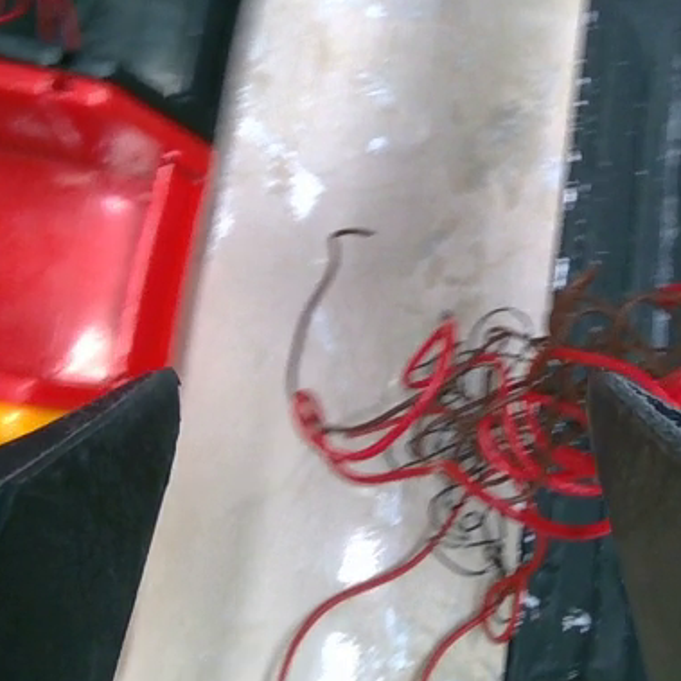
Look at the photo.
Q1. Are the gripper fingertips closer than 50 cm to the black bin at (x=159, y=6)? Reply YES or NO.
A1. YES

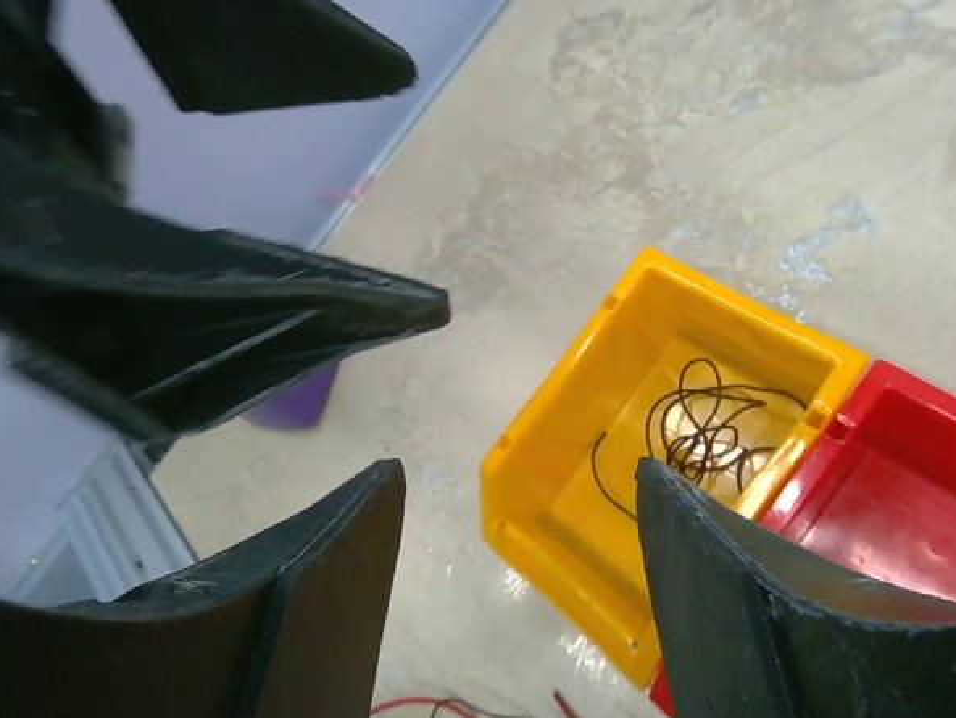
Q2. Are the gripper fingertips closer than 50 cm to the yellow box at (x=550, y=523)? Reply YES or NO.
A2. YES

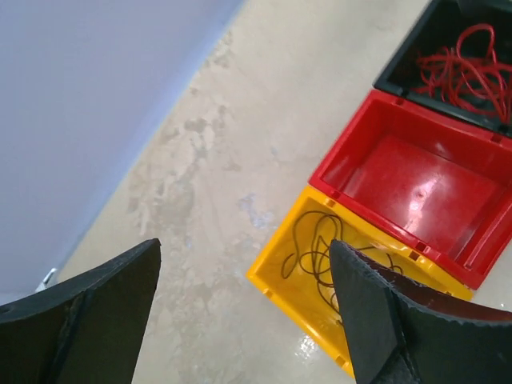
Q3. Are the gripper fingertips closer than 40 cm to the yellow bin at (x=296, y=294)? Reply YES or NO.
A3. YES

